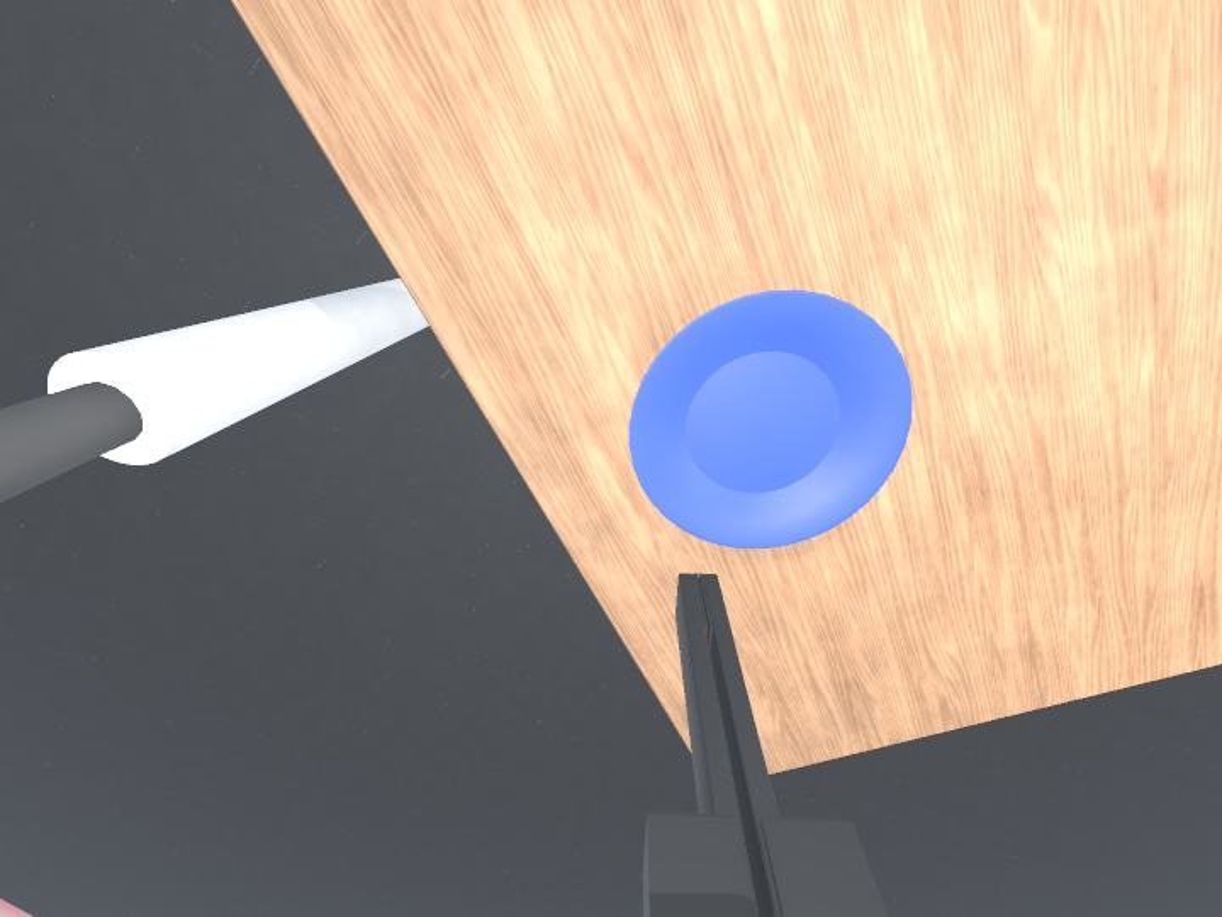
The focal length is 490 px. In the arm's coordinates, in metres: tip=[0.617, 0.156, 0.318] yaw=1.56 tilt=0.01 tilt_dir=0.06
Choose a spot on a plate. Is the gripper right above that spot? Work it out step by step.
Plate: at (771, 418)
Spot straight below the gripper: (656, 378)
Error right in the picture ≈ 0.087 m
Error up in the picture ≈ -0.033 m
Picture right, in the arm's axes = (cos(yaw), sin(yaw)) = (cos(1.56), sin(1.56)) = (0.011, 1.000)
Picture up, in the arm's axes = (-sin(yaw), cos(yaw)) = (-1.000, 0.011)
Move = error right × picture right + error up × picture up = 0.087 × (0.011, 1.000) + (-0.033) × (-1.000, 0.011) = (0.034, 0.087) m
New position = tip + move = (0.617, 0.156) + (0.034, 0.087) = (0.651, 0.243) m
Distance to move = √(0.034² + 0.087²) = 0.093 m
Lined up (within 0.02 m)? 0.093 ≥ 0.02, so no
